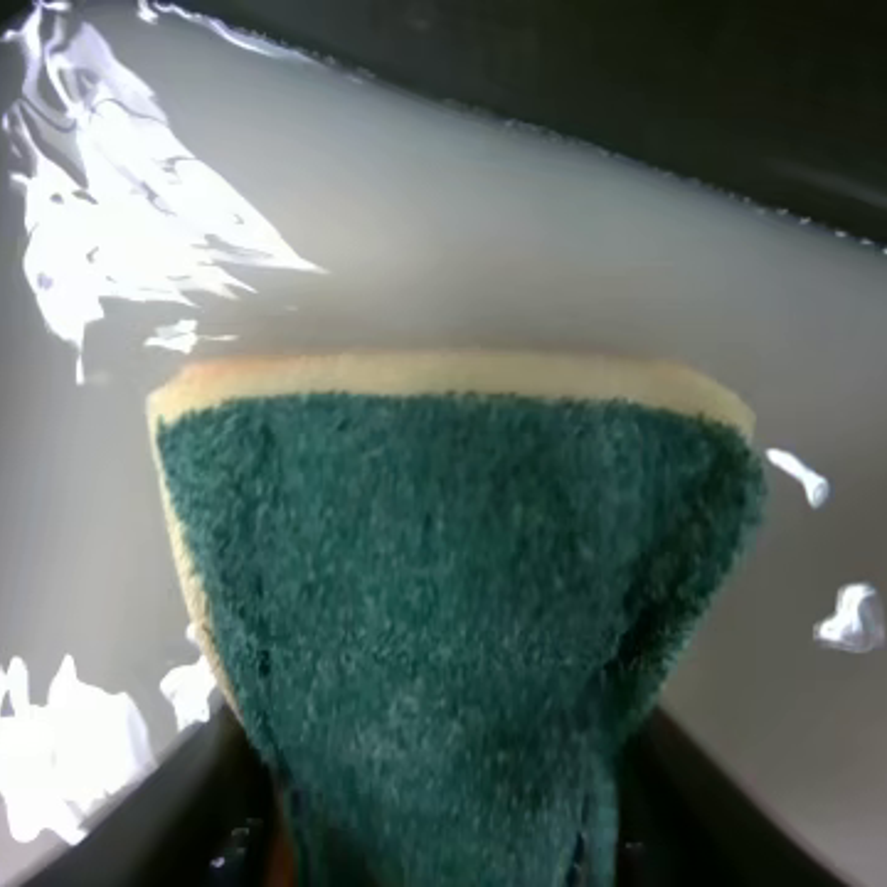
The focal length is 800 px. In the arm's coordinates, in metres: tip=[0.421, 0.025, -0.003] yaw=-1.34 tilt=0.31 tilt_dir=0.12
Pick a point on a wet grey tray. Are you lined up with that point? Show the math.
Wet grey tray: pixel (466, 272)
Where the gripper would land: (434, 728)
Gap right in the picture ≈ 0.003 m
Gap up in the picture ≈ 0.054 m
Picture right, in the arm's axes = (cos(yaw), sin(yaw)) = (cos(-1.34), sin(-1.34)) = (0.229, -0.973)
Picture up, in the arm's axes = (-sin(yaw), cos(yaw)) = (0.973, 0.229)
Move = gap right * picture right + gap up * picture up = 0.003 * (0.229, -0.973) + 0.054 * (0.973, 0.229) = (0.053, 0.009) m
New position = tip + move = (0.421, 0.025) + (0.053, 0.009) = (0.474, 0.034) m
Length of the move = sqrt(0.053^2 + 0.009^2) = 0.054 m
Lined up (within 0.02 m)? 0.054 >= 0.02, so no
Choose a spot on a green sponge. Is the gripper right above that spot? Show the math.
Green sponge: pixel (454, 592)
Where the gripper would land: (434, 728)
Gap right in the picture ≈ 0.001 m
Gap up in the picture ≈ 0.025 m
Picture right, in the arm's axes = (cos(yaw), sin(yaw)) = (cos(-1.34), sin(-1.34)) = (0.229, -0.973)
Picture up, in the arm's axes = (-sin(yaw), cos(yaw)) = (0.973, 0.229)
Move = gap right * picture right + gap up * picture up = 0.001 * (0.229, -0.973) + 0.025 * (0.973, 0.229) = (0.025, 0.005) m
New position = tip + move = (0.421, 0.025) + (0.025, 0.005) = (0.446, 0.030) m
Length of the move = sqrt(0.025^2 + 0.005^2) = 0.025 m
Lined up (within 0.02 m)? 0.025 >= 0.02, so no
